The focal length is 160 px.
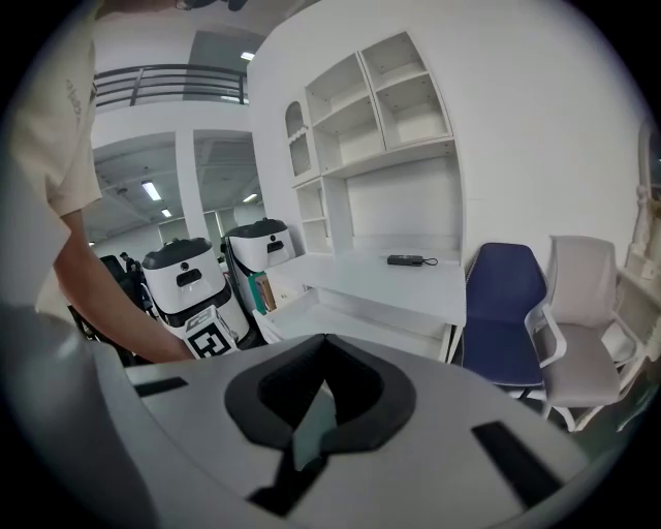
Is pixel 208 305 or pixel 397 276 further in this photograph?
pixel 208 305

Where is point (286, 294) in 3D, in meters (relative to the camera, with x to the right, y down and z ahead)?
(-0.235, 0.199, 0.860)

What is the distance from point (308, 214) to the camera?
1.16 metres

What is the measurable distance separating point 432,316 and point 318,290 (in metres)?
0.49

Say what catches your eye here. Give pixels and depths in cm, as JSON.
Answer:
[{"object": "desk", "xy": [398, 278], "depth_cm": 56.8}]

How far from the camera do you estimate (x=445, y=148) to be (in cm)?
49.5

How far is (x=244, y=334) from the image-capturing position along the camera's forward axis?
3.748 feet

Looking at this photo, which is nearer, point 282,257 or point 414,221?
point 414,221

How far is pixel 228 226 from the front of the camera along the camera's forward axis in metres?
5.48

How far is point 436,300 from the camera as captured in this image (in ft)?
1.29

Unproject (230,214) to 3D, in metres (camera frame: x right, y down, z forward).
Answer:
(-3.822, -1.799, 5.454)

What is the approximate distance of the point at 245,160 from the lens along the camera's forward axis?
2757 millimetres

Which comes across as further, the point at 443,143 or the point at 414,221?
the point at 414,221

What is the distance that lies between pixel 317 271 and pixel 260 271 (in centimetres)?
65.2

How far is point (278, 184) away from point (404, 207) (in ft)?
4.41

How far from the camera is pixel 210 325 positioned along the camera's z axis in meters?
0.20

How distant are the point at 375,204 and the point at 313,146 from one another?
1.728 ft

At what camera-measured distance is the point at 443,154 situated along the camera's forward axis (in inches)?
22.53
